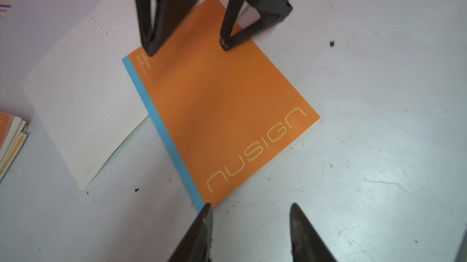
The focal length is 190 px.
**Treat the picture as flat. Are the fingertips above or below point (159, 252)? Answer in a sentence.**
In the picture, the fingertips are above point (159, 252).

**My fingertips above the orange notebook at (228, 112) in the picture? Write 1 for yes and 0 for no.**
0.

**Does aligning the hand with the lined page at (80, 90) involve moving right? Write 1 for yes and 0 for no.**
0

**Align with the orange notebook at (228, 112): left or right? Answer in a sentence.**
For the orange notebook at (228, 112), it's left.

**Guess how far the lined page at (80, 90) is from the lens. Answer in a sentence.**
The lined page at (80, 90) sits about 25.6 centimeters away.

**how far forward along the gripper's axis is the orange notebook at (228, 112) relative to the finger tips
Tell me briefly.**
12.6 centimeters along the approach axis.

